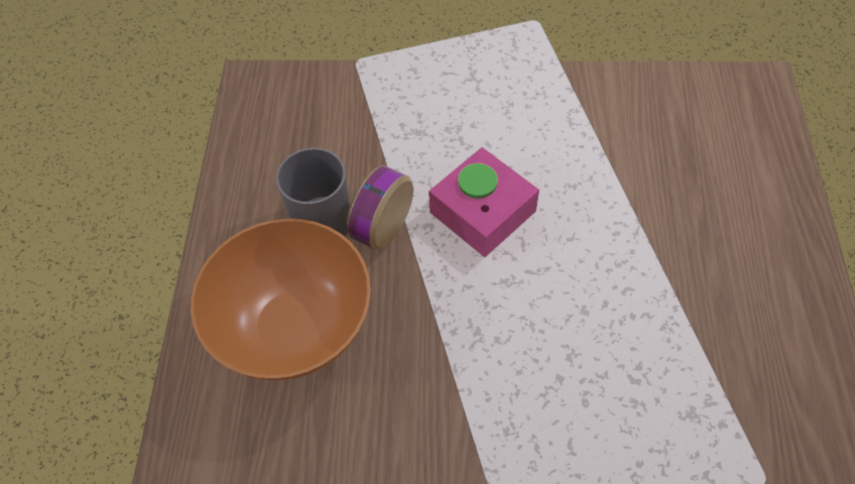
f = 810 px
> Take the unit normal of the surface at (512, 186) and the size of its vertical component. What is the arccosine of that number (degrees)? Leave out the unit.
0
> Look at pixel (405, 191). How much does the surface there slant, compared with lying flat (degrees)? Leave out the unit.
90
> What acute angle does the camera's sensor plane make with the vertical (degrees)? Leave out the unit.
58
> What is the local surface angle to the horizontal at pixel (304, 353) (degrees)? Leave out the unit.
14
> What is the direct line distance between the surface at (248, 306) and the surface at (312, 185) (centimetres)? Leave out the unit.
15
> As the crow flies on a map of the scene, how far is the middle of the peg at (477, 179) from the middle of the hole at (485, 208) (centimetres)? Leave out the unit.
3
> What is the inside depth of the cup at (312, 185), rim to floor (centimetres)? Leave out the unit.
8
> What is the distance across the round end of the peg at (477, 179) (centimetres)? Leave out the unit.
4
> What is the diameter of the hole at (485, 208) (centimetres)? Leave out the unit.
1
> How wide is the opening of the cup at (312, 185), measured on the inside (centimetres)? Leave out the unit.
7
